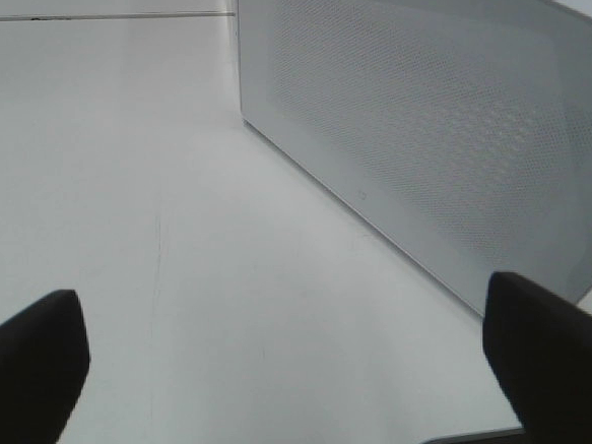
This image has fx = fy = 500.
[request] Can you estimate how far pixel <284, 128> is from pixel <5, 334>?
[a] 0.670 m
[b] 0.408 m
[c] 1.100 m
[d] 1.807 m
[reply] b
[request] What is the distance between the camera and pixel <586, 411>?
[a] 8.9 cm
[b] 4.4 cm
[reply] a
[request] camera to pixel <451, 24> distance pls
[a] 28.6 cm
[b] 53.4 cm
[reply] a
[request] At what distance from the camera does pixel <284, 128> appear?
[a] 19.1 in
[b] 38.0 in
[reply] a
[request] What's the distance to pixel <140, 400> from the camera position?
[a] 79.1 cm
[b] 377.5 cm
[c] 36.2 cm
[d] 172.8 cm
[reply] c
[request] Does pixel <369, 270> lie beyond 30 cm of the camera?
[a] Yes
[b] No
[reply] a
